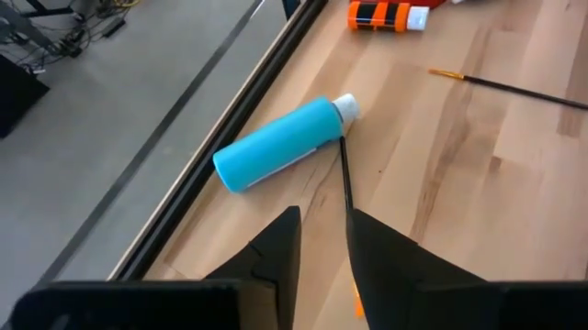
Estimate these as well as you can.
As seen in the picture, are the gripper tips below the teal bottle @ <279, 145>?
Yes.
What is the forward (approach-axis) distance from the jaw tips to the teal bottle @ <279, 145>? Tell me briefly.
Looking down the gripper's axis, the fingertips are behind the teal bottle @ <279, 145> by 19.6 centimetres.
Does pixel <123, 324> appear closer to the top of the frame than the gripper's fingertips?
No.
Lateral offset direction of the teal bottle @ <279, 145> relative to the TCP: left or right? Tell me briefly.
For alignment with the teal bottle @ <279, 145>, the direction of travel is left.
